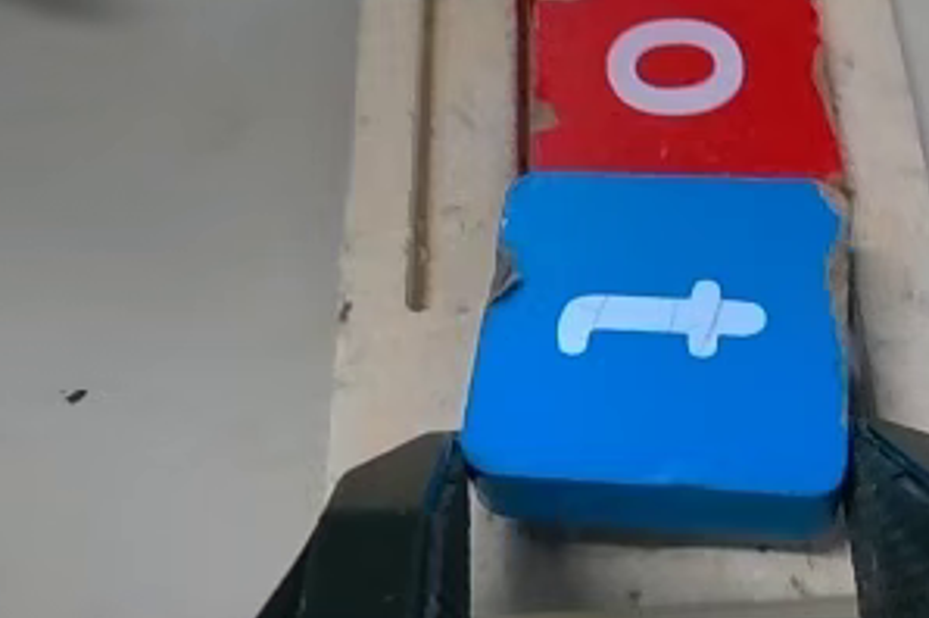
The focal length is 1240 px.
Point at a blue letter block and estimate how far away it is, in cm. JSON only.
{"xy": [662, 341], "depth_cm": 9.5}
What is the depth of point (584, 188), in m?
0.104
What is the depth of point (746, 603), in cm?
10.4
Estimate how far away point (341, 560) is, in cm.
7.4
